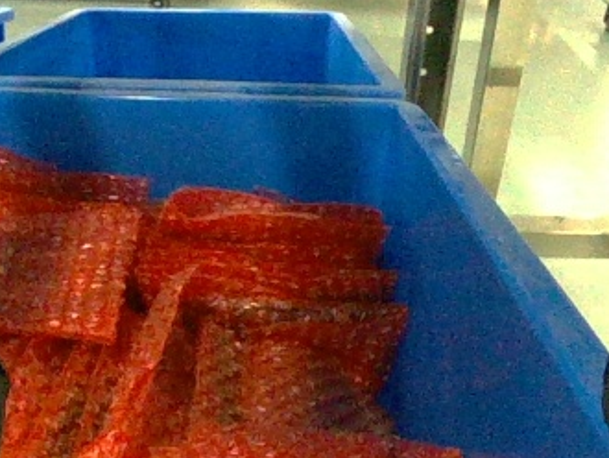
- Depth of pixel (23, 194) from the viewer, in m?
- Pixel (23, 194) sits about 0.462 m away.
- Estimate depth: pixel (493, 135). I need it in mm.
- 821 mm, roughly.
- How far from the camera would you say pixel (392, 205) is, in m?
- 0.470 m, roughly.
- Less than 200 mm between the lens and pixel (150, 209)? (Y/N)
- N
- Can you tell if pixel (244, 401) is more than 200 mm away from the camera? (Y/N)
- Y
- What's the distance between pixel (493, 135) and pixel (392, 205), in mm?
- Close to 391 mm.
